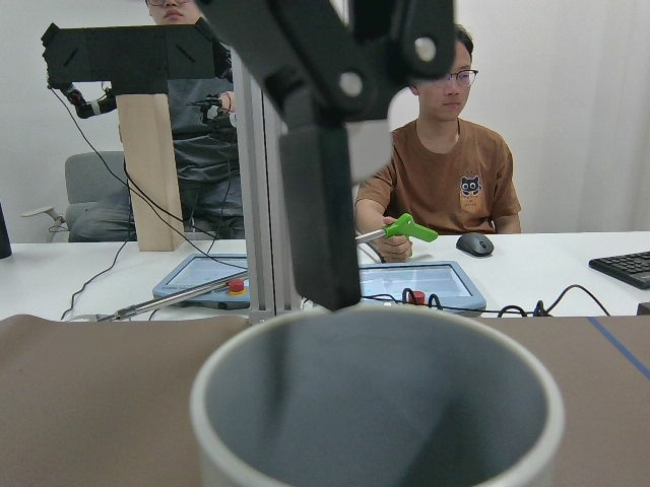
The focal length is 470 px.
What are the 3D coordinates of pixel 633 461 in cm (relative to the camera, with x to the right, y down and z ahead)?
(24.6, 17.6, 37.4)

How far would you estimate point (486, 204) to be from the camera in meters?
1.504

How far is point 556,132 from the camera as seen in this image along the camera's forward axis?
242.8 cm

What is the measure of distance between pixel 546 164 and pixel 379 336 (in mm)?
2644

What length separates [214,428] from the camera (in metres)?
0.116

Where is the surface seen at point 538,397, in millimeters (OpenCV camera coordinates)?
(53, 39, 116)

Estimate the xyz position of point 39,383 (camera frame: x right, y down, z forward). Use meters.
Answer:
(-0.307, 0.151, 0.500)

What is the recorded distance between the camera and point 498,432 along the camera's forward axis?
0.131 m

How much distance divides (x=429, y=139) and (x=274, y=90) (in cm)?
142.2

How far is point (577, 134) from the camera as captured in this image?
242.2 centimetres

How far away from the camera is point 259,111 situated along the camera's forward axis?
513 mm

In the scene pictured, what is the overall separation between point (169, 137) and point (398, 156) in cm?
68.5

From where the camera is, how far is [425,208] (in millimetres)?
1485

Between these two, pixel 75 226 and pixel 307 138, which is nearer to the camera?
pixel 307 138

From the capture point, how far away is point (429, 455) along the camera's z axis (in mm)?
149

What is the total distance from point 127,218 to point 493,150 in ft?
3.785

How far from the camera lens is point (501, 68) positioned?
2342 millimetres

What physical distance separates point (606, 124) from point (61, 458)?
8.708ft

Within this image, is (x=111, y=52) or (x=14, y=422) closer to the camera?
(x=14, y=422)

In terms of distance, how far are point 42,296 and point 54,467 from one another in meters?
0.704

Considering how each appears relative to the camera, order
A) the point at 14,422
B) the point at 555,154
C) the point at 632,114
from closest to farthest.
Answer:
the point at 14,422 < the point at 632,114 < the point at 555,154

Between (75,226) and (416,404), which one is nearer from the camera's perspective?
(416,404)

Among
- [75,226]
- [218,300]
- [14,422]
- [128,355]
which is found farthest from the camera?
[75,226]
